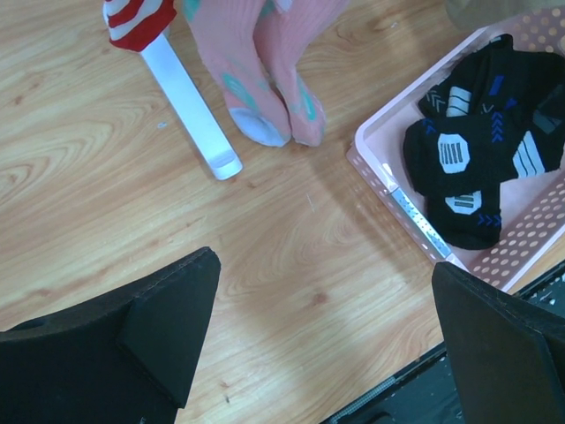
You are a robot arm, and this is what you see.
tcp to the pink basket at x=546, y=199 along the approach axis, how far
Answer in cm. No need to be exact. 22 cm
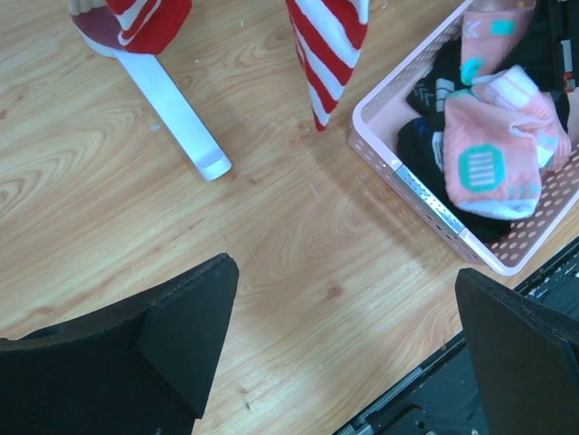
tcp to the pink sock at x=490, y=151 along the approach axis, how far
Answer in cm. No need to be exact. 23 cm
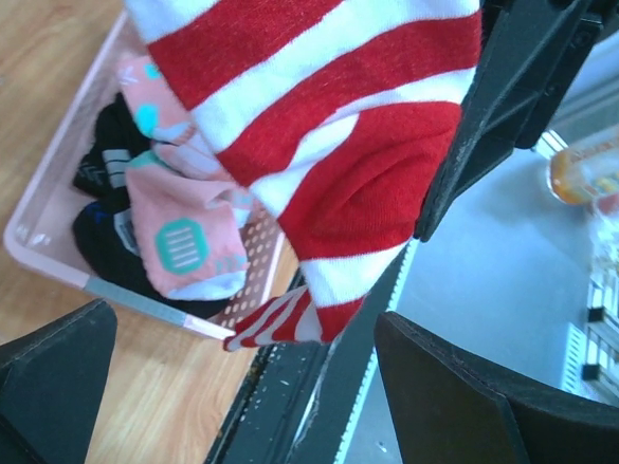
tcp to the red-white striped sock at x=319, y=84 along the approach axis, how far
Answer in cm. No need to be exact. 3 cm
